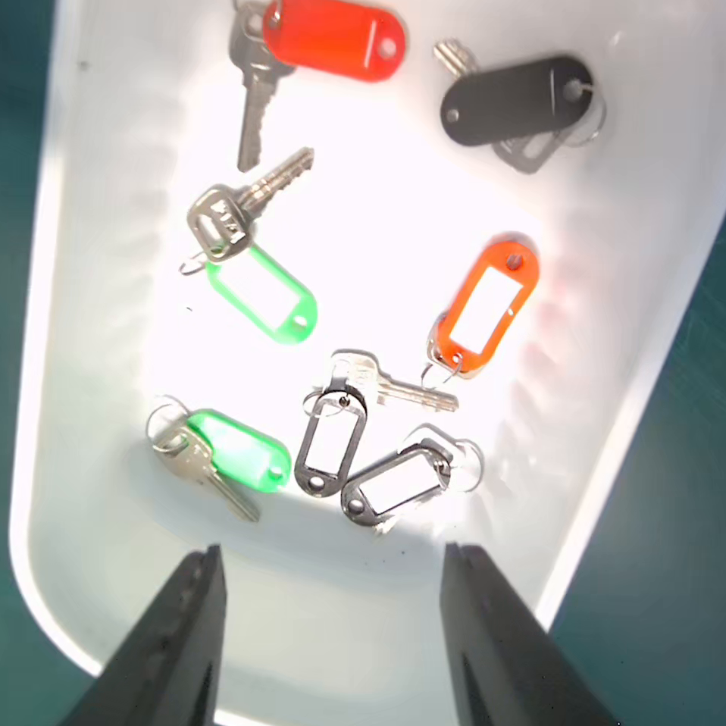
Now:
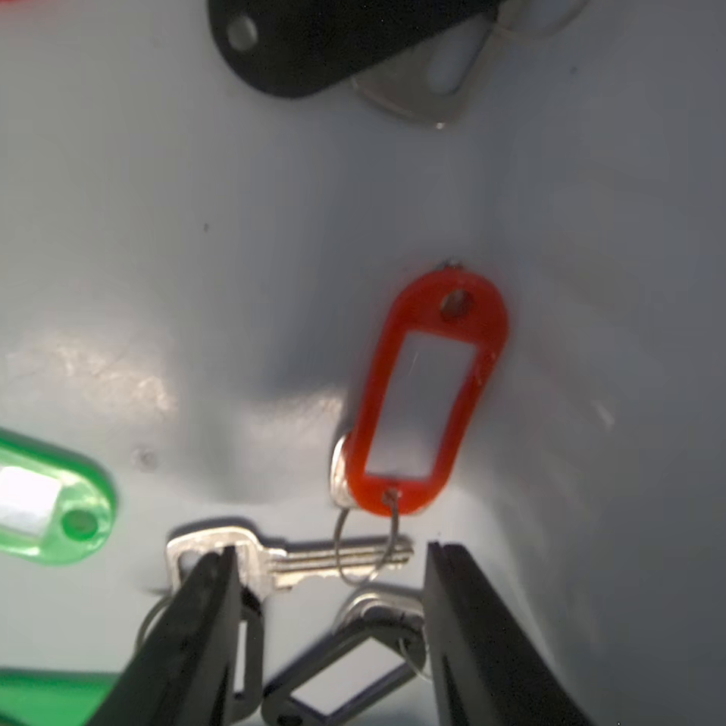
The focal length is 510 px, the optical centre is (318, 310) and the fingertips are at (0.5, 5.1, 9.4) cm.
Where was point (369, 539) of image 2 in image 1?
[436, 392]
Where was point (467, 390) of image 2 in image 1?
[511, 308]
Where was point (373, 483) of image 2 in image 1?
[450, 347]
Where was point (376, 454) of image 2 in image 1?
[456, 330]
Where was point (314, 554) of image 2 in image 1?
[404, 389]
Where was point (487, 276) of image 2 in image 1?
[533, 250]
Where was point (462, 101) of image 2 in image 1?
[538, 165]
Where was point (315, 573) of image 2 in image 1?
[401, 400]
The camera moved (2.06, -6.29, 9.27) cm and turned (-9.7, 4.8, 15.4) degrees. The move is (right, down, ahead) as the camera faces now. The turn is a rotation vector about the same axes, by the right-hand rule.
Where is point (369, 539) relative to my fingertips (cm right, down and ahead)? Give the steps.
Match in image 1: (436, 392)
Lens distortion: small
Without the rotation = (436, 392) rotated by (9.7, -4.8, -15.4) degrees = (397, 278)
Parallax in y = 278 - 539 = -261 px
Pixels from centre = 278 - 310 = -32 px
Depth = (focal length * move down - pixels from centre * move ahead) / parallax = (510 * (-6.29) - (-32) * 9.27) / (-261) = (-3207.9 - (-296.64)) / (-261) = -2911.26 / (-261) = 11.2 cm
Right of the camera ≈ 1.1 cm
Down from the camera ≈ 4.6 cm
Offset = (right, down, depth) - fingertips = (1.1, 4.6, 11.2) - (0.5, 5.1, 9.4) = (0.6, -0.5, 1.8) cm
Would closing now pinch that exact spot? no
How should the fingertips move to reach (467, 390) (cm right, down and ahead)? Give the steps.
Match in image 1: (511, 308)
Lens distortion: small
Without the rotation = (511, 308) rotated by (9.7, -4.8, -15.4) degrees = (449, 177)
Parallax in y = 177 - 390 = -213 px
Pixels from centre = 177 - 310 = -133 px
Depth = (focal length * move down - pixels from centre * move ahead) / parallax = (510 * (-6.29) - (-133) * 9.27) / (-213) = (-3207.9 - (-1232.91)) / (-213) = -1974.99 / (-213) = 9.3 cm
Right of the camera = (x - centre x) * depth / focal length = (467 - 318) * 9.3 / 510 = 2.7 cm
Down from the camera = (y - centre y) * depth / focal length = (390 - 310) * 9.3 / 510 = 1.5 cm
Offset = (right, down, depth) - fingertips = (2.7, 1.5, 9.3) - (0.5, 5.1, 9.4) = (2.2, -3.6, -0.1) cm
Would closing now pinch that exact spot? no
